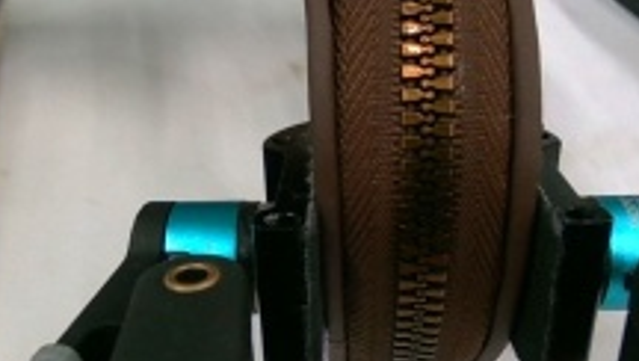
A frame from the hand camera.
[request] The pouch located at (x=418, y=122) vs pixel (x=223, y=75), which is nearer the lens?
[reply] The pouch located at (x=418, y=122).
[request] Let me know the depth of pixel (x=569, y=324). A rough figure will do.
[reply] Approximately 8 centimetres.
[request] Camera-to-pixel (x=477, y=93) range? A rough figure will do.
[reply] Approximately 8 centimetres.
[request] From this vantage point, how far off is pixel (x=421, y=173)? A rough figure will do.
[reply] Approximately 8 centimetres.
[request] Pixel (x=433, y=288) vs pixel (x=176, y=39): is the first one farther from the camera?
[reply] No.
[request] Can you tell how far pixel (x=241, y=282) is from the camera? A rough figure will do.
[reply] Approximately 7 centimetres.
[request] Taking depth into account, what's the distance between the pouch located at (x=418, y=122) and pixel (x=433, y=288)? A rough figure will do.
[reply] Approximately 2 centimetres.
